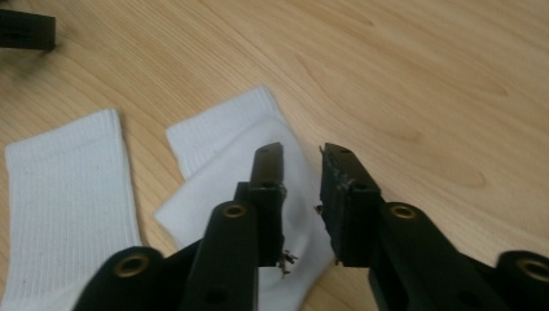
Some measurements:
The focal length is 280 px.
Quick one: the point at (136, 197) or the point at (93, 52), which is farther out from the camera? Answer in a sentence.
Of the point at (93, 52) and the point at (136, 197), the one sitting further away is the point at (93, 52).
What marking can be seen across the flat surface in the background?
It has a light brown wood grain pattern.
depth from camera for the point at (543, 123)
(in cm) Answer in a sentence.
From the lens, the point at (543, 123) is about 17.0 cm away.
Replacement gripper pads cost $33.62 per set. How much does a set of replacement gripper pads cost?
A set of replacement gripper pads costs $33.62.
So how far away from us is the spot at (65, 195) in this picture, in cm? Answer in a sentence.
From where the picture was taken, the spot at (65, 195) is about 16.8 cm away.
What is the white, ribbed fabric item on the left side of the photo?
It looks like a sock.
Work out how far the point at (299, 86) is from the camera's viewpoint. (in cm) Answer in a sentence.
The point at (299, 86) lies at roughly 19.0 cm from the camera.
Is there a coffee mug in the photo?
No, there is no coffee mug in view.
